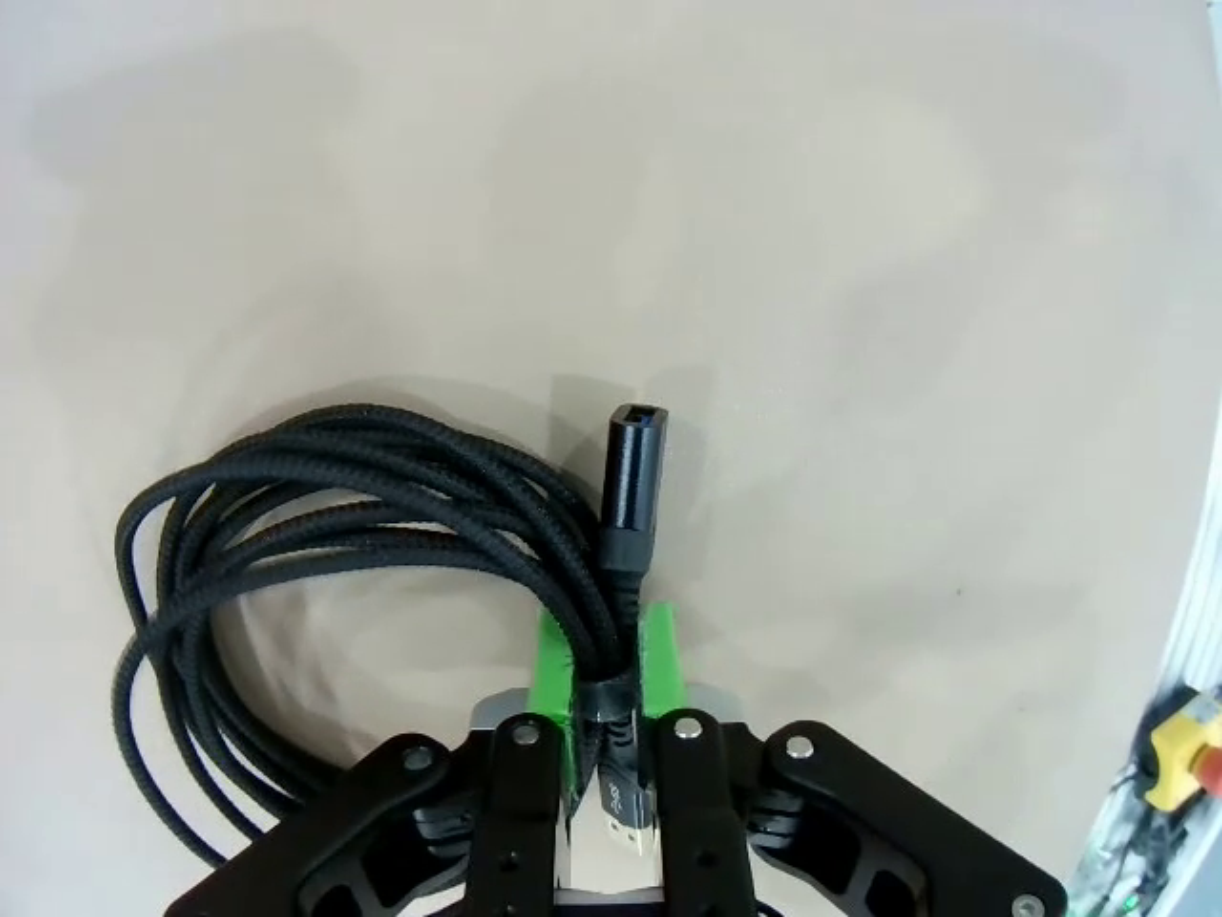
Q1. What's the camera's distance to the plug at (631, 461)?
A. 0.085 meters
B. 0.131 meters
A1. B.

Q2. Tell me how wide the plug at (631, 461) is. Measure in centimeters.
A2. 1.0 centimeters.

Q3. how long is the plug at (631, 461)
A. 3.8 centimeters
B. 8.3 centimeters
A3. A.

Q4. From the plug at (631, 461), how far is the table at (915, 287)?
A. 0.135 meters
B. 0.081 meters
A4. B.

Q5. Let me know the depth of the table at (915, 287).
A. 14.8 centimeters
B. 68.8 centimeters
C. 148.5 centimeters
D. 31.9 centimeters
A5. A.

